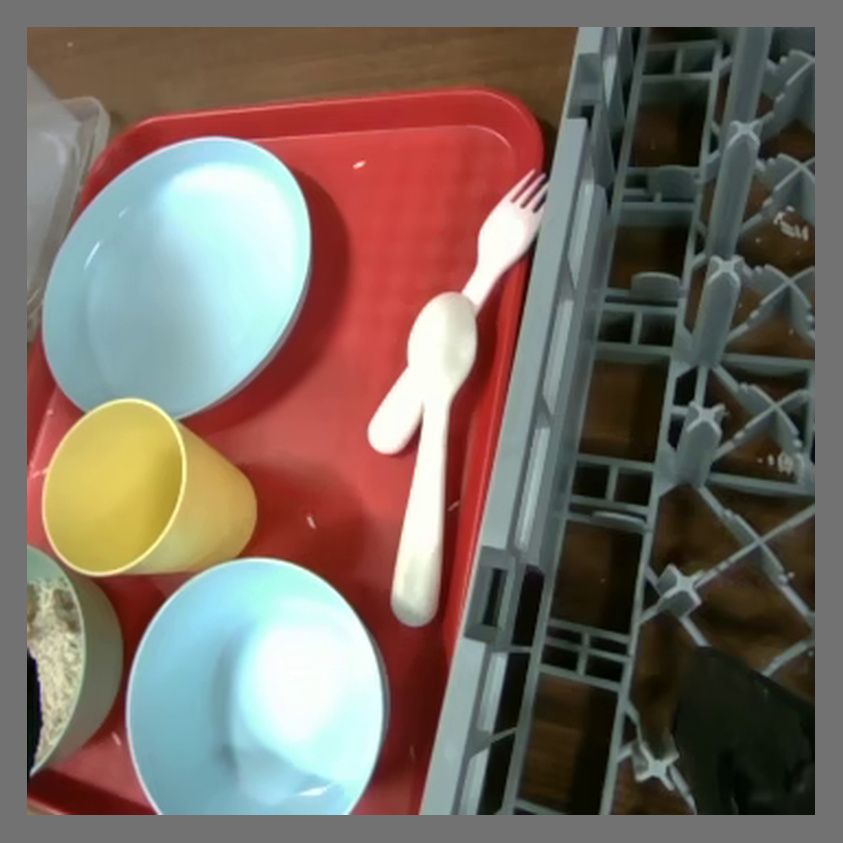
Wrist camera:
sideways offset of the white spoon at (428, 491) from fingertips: Right 3.3 centimetres
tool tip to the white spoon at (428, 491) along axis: 21.6 centimetres
